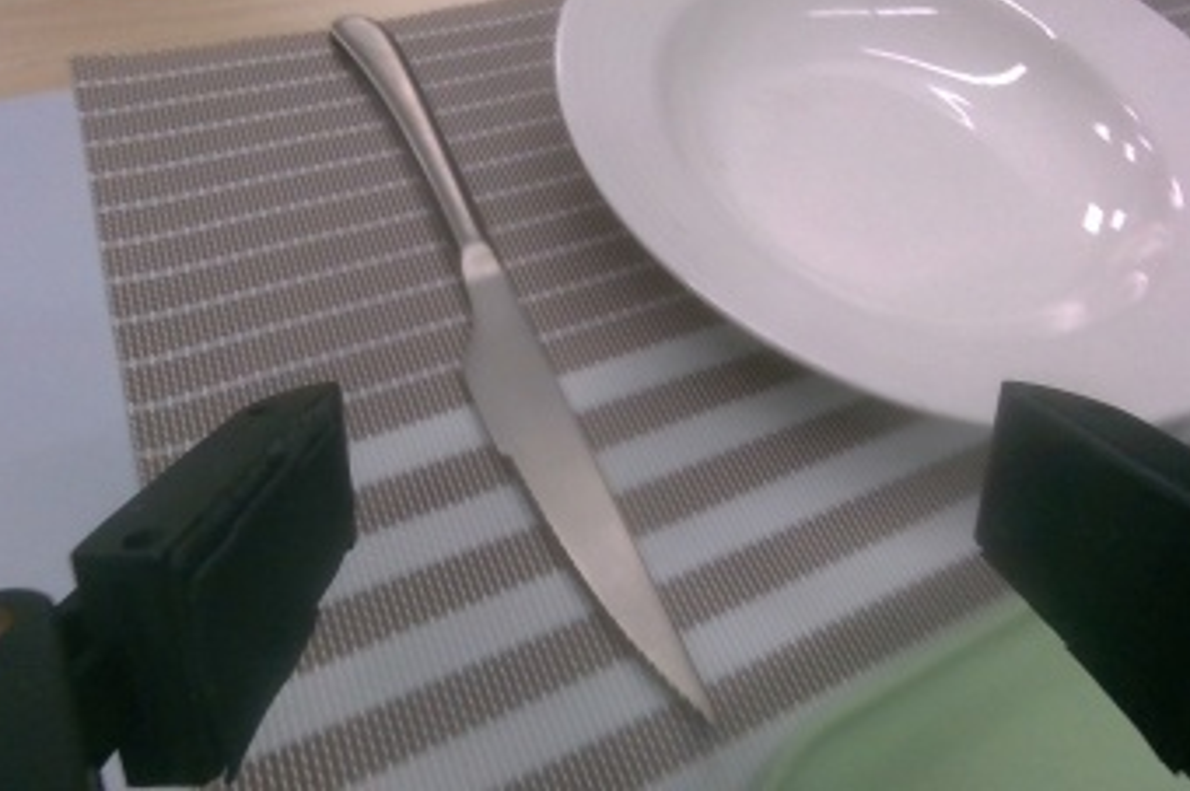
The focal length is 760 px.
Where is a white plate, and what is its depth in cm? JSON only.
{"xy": [936, 162], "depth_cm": 23.8}
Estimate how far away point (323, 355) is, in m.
0.184
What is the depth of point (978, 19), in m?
0.256
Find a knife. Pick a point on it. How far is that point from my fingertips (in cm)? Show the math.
Where the fingertips would meet: pixel (657, 414), depth ≈ 11.2 cm
Knife: pixel (537, 386), depth ≈ 18.5 cm
Ahead = object depth - fingertip depth = 18.5 - 11.2 = 7.3 cm
Right of the fingertips ≈ -2.2 cm
Down from the fingertips ≈ -0.2 cm
Distance = sqrt(ahead^2 + right^2 + down^2) = sqrt(7.3^2 + (-2.2)^2 + (-0.2)^2) = 7.6 cm
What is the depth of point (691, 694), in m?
0.151
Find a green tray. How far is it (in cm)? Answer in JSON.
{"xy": [981, 740], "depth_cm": 15.2}
